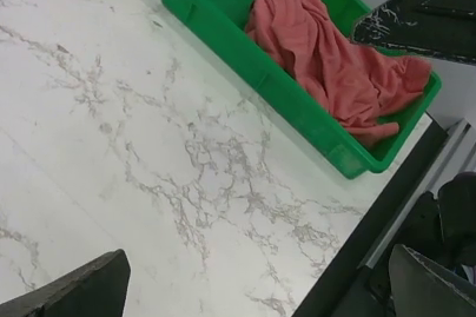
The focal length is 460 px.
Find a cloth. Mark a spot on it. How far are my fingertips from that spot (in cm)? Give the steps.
Where the fingertips would meet: pixel (255, 261), depth ≈ 14.9 cm
Cloth: pixel (361, 84), depth ≈ 63.2 cm
Forward = object depth − fingertip depth = 63.2 − 14.9 = 48.3 cm
Right of the fingertips ≈ 13.9 cm
Down from the fingertips ≈ -18.2 cm
Total distance = √(forward² + right² + down²) = √(48.3² + 13.9² + (-18.2)²) = 53.5 cm
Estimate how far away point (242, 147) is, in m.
0.556
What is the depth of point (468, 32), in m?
0.245
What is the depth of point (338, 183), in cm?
60.2
